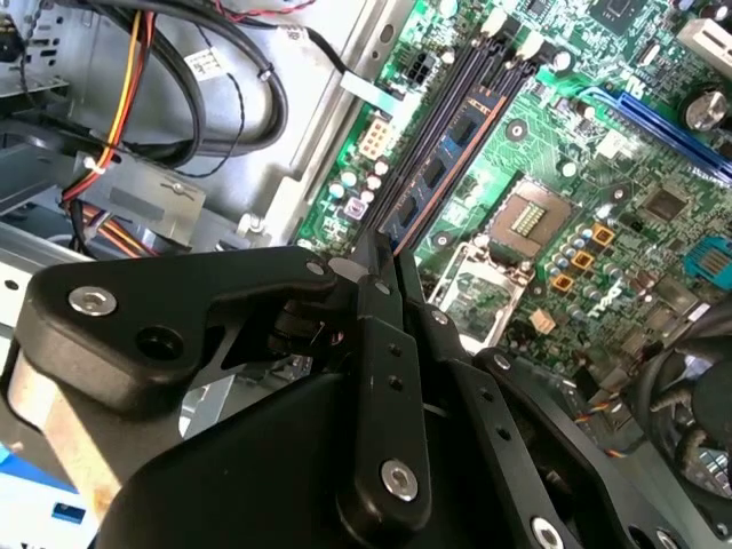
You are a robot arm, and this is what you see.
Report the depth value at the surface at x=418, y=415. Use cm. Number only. 7.6
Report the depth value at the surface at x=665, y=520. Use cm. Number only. 8.2
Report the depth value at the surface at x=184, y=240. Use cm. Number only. 23.1
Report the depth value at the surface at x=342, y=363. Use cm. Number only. 9.7
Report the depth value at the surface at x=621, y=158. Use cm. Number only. 25.5
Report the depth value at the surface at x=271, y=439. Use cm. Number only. 6.7
